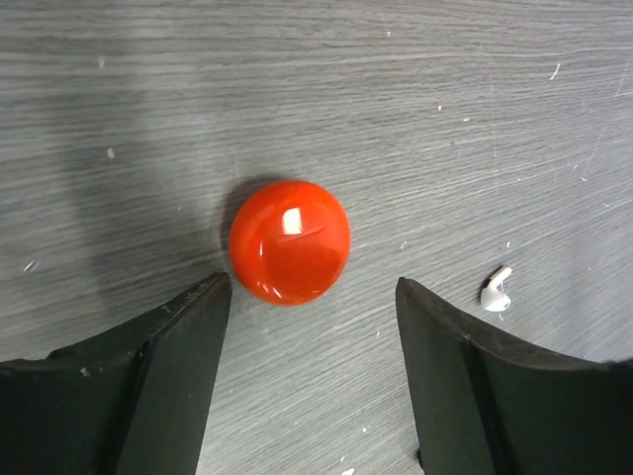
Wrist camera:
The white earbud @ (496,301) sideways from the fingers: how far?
11.2 centimeters right
